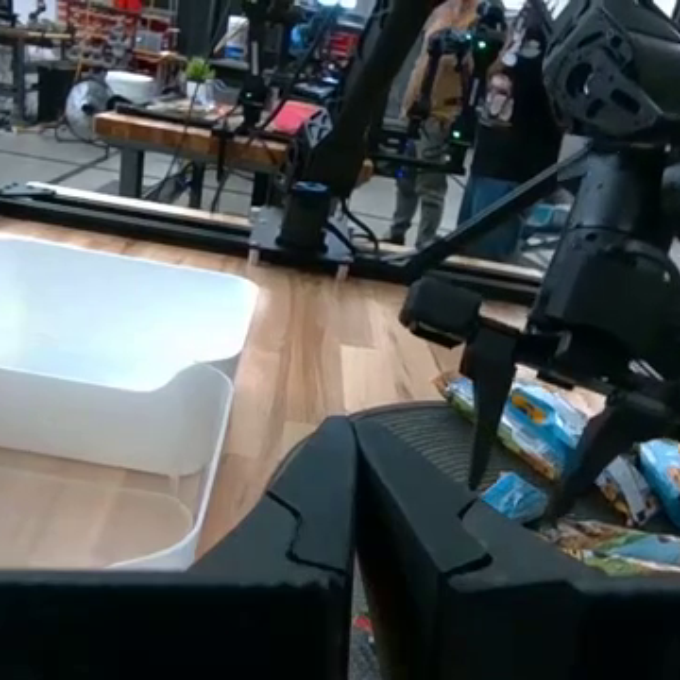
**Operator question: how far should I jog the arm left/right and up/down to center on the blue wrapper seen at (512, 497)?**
Aiming the tool tip at the blue wrapper seen at (512, 497) without moving forward requires 11.3cm to the right and 15.4cm down.

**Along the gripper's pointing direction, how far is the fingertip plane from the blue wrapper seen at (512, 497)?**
The approach depth from the fingertips to the blue wrapper seen at (512, 497) is about 21.6cm.

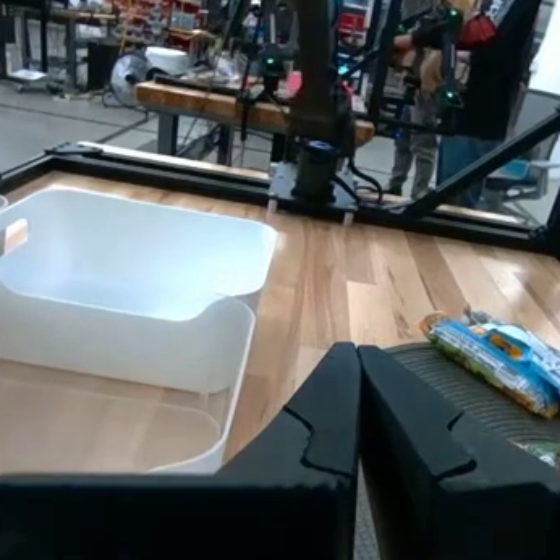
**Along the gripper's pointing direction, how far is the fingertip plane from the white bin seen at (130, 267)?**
The approach depth from the fingertips to the white bin seen at (130, 267) is about 33.4cm.

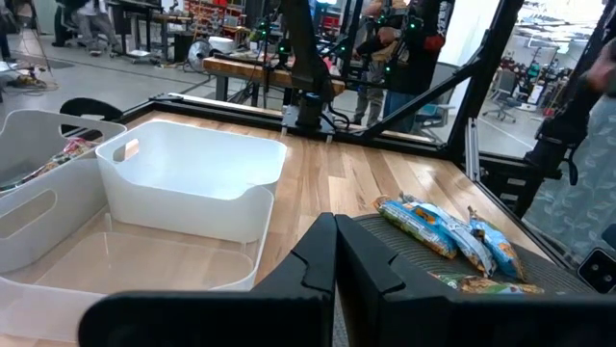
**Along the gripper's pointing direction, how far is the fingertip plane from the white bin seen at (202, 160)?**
The approach depth from the fingertips to the white bin seen at (202, 160) is about 33.5cm.

